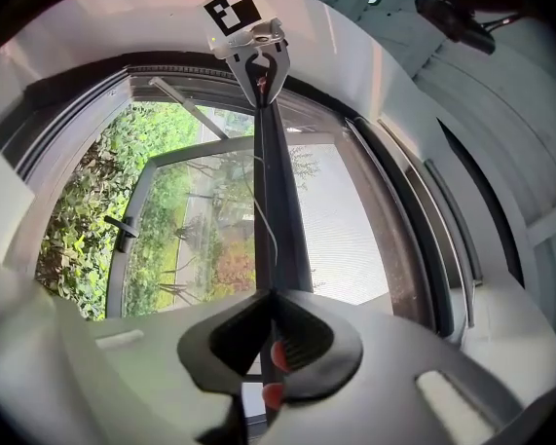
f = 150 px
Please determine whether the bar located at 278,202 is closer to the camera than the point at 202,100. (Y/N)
Y.
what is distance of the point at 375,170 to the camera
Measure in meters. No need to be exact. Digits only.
0.37
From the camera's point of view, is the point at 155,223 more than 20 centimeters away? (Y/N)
Y.
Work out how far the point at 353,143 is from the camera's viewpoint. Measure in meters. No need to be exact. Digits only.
0.44
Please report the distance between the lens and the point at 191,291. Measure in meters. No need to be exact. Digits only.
0.32
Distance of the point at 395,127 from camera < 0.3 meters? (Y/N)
N.
